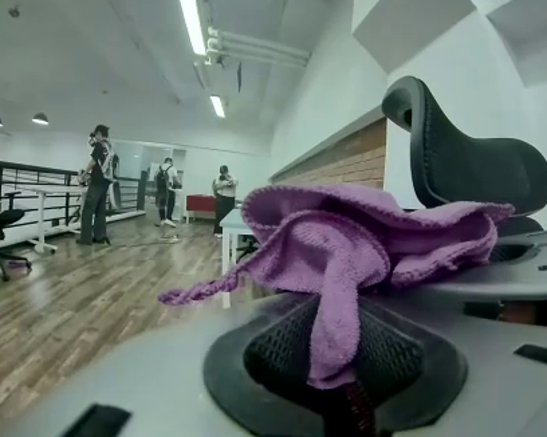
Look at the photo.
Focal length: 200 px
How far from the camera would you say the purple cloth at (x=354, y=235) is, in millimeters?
Maybe 95 millimeters.
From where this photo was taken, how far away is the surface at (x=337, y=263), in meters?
It's roughly 0.093 meters from the lens.
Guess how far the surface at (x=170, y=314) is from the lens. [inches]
I'd say 63.8 inches.
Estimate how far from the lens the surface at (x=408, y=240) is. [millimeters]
Its depth is about 91 millimeters.
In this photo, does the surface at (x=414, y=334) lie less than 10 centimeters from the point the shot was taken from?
yes
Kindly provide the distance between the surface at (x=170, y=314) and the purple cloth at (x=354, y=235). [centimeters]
My estimate is 194.3 centimeters.
